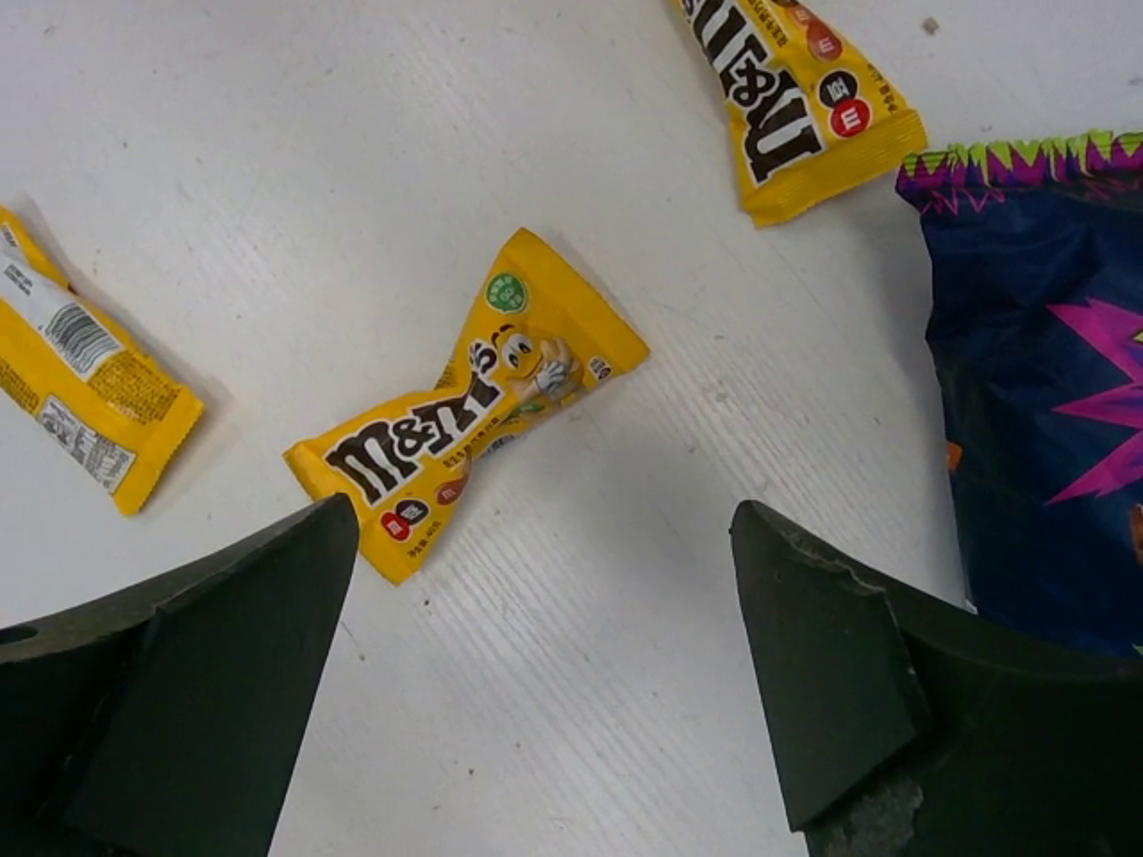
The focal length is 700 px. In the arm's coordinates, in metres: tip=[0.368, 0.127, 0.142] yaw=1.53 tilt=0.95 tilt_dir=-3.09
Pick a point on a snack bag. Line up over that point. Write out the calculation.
Snack bag: at (818, 124)
Going straight down, the gripper lands at: (597, 501)
Offset right in the image ≈ 0.078 m
Offset up in the image ≈ 0.129 m
Image right, in the arm's axes = (cos(yaw), sin(yaw)) = (cos(1.53), sin(1.53)) = (0.041, 0.999)
Image up, in the arm's axes = (-sin(yaw), cos(yaw)) = (-0.999, 0.041)
Move = offset right × image right + offset up × image up = 0.078 × (0.041, 0.999) + 0.129 × (-0.999, 0.041) = (-0.126, 0.083) m
Goal = tip + move = (0.368, 0.127) + (-0.126, 0.083) = (0.242, 0.210) m
Distance to move = √((-0.126)² + 0.083²) = 0.151 m
Lined up before the move (within 0.02 m)? 0.151 ≥ 0.02, so no
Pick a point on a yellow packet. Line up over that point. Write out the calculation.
Yellow packet: at (74, 366)
Going straight down, the gripper lands at: (597, 501)
Offset right in the image ≈ -0.214 m
Offset up in the image ≈ 0.052 m
Image right, in the arm's axes = (cos(yaw), sin(yaw)) = (cos(1.53), sin(1.53)) = (0.041, 0.999)
Image up, in the arm's axes = (-sin(yaw), cos(yaw)) = (-0.999, 0.041)
Move = offset right × image right + offset up × image up = -0.214 × (0.041, 0.999) + 0.052 × (-0.999, 0.041) = (-0.061, -0.212) m
Goal = tip + move = (0.368, 0.127) + (-0.061, -0.212) = (0.307, -0.085) m
Distance to move = √((-0.061)² + (-0.212)²) = 0.221 m
Lined up before the move (within 0.02 m)? 0.221 ≥ 0.02, so no
